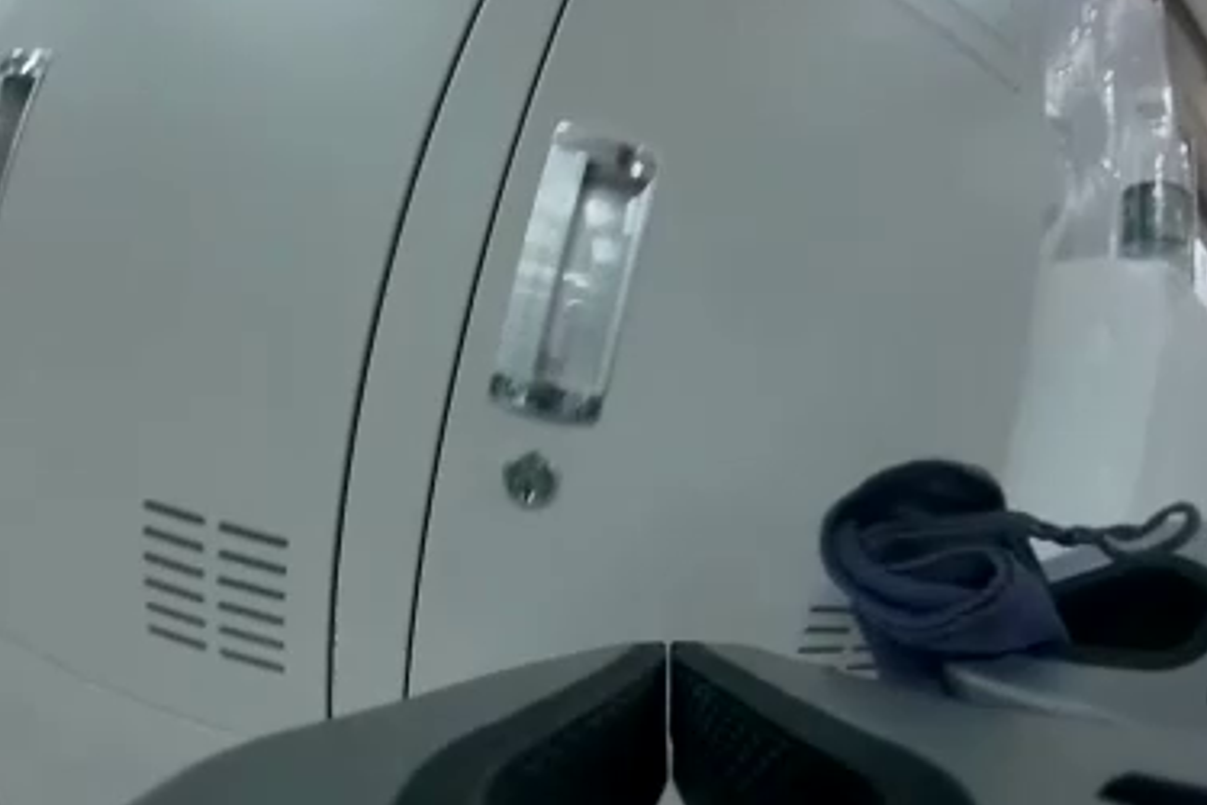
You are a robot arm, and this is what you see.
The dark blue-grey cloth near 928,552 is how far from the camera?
141 mm.

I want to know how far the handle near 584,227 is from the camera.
174 mm.

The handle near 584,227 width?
40 mm.

